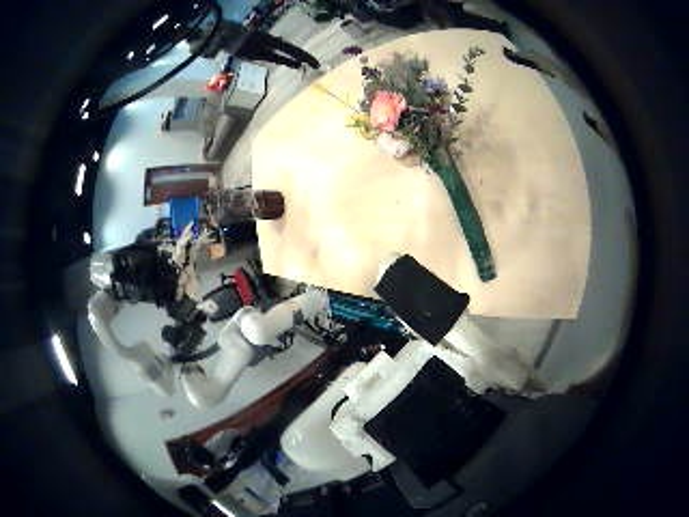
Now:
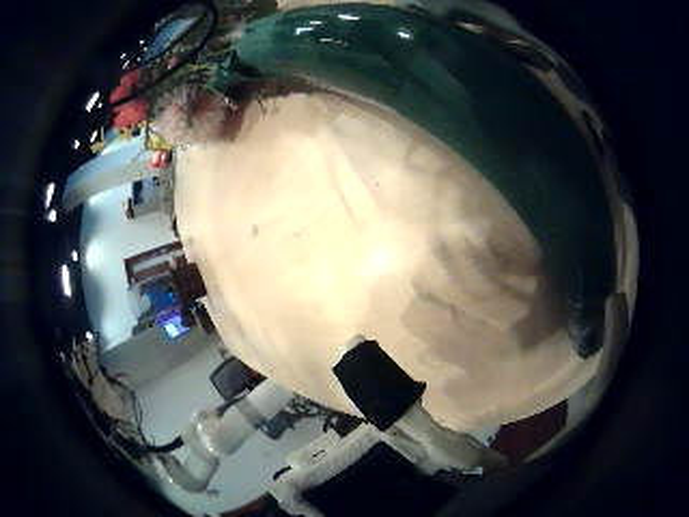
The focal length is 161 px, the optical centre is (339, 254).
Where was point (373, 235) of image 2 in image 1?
[441, 223]
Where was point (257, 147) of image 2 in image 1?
[413, 176]
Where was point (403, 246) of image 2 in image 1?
[446, 228]
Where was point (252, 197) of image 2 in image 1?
[402, 191]
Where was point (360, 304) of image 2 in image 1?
[429, 239]
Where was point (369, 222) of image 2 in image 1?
[441, 220]
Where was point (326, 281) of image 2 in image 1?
[421, 230]
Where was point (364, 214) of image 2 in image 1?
[441, 218]
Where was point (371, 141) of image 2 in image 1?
[450, 203]
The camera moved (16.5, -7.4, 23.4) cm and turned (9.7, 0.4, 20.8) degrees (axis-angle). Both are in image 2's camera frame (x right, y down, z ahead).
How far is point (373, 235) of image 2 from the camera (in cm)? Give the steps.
In image 1: (441, 223)
Lens distortion: too large to triangulate
Depth by eye: about 7.8 cm
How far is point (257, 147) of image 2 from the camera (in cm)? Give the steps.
In image 1: (413, 176)
Lens distortion: too large to triangulate
Depth by eye: about 10.7 cm
